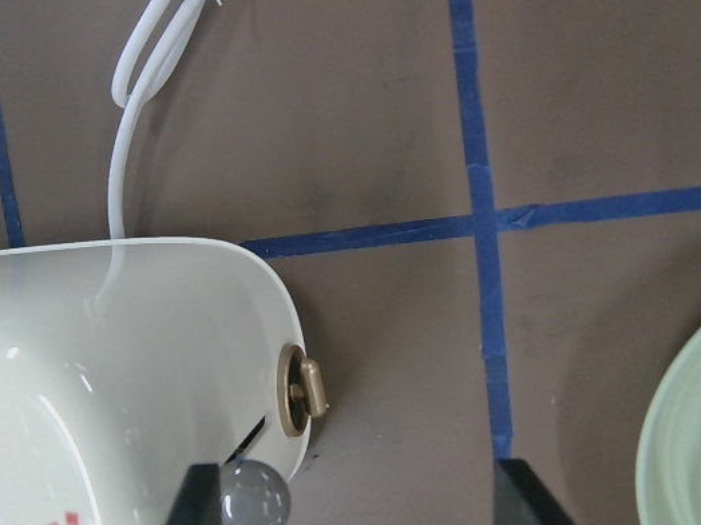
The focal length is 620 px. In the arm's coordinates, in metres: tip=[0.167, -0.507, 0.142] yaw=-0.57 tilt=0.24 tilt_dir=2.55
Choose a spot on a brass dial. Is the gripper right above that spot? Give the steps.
Brass dial: pixel (307, 392)
Going straight down, the gripper lands at: (405, 359)
Offset right in the image ≈ -0.039 m
Offset up in the image ≈ -0.007 m
Image right, in the arm's axes = (cos(yaw), sin(yaw)) = (cos(-0.57), sin(-0.57)) = (0.842, -0.540)
Image up, in the arm's axes = (-sin(yaw), cos(yaw)) = (0.540, 0.842)
Move = offset right × image right + offset up × image up = -0.039 × (0.842, -0.540) + (-0.007) × (0.540, 0.842) = (-0.037, 0.015) m
New position = tip + move = (0.167, -0.507) + (-0.037, 0.015) = (0.130, -0.492) m
Distance to move = √((-0.037)² + 0.015²) = 0.040 m
Lined up (within 0.02 m)? 0.040 ≥ 0.02, so no
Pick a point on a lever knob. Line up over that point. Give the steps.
Lever knob: pixel (253, 502)
Going straight down, the gripper lands at: (405, 359)
Offset right in the image ≈ -0.029 m
Offset up in the image ≈ -0.008 m
Image right, in the arm's axes = (cos(yaw), sin(yaw)) = (cos(-0.57), sin(-0.57)) = (0.842, -0.540)
Image up, in the arm's axes = (-sin(yaw), cos(yaw)) = (0.540, 0.842)
Move = offset right × image right + offset up × image up = -0.029 × (0.842, -0.540) + (-0.008) × (0.540, 0.842) = (-0.029, 0.009) m
New position = tip + move = (0.167, -0.507) + (-0.029, 0.009) = (0.138, -0.498) m
Distance to move = √((-0.029)² + 0.009²) = 0.030 m
Lined up already (within 0.02 m)? 0.030 ≥ 0.02, so no
